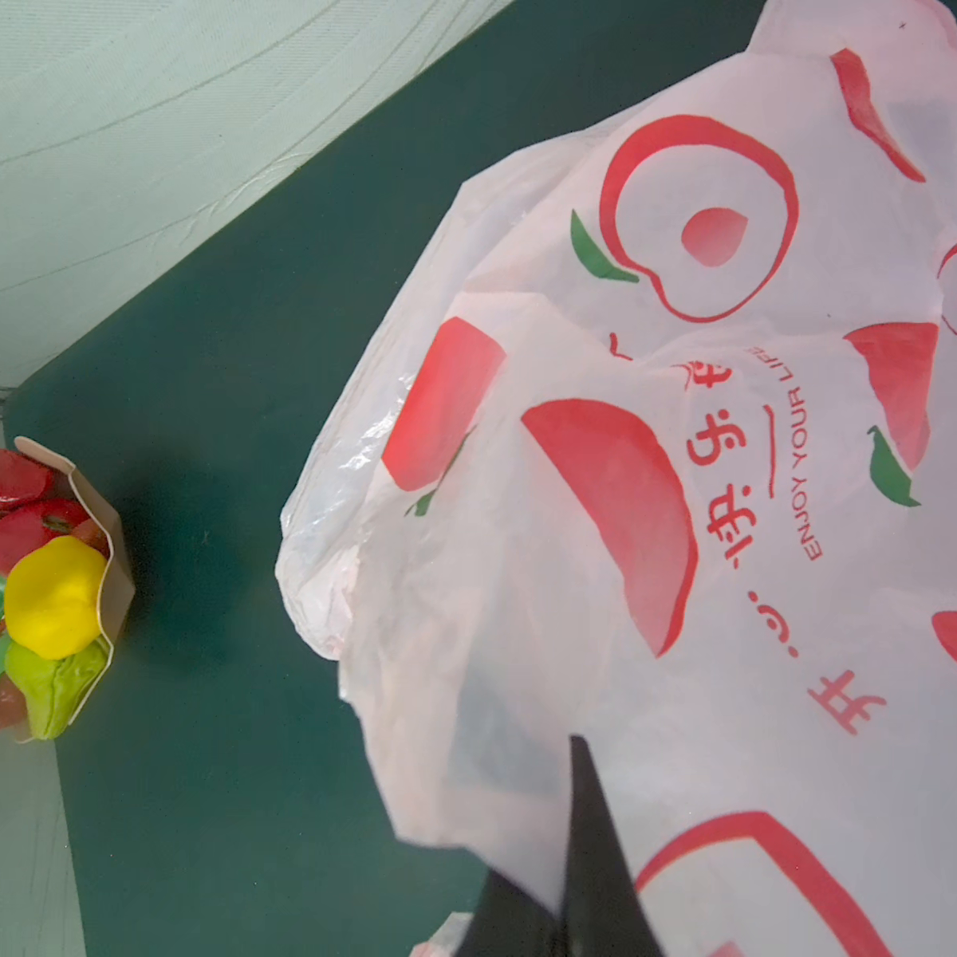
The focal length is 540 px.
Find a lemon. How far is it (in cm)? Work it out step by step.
Position in the image: (56, 580)
Edge pixels: (48, 658), (58, 538)
Span in the image = √((58 - 48)² + (658 - 538)²) = 120 px
Actual span ≈ 9.6 cm
Depth = focal length × actual span / span in the image = 540 × 9.6 / 120 = 43.2 cm
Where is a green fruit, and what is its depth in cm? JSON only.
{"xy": [50, 683], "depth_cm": 45.9}
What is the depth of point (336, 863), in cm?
42.5
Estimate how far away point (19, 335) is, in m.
0.573
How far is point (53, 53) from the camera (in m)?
0.325
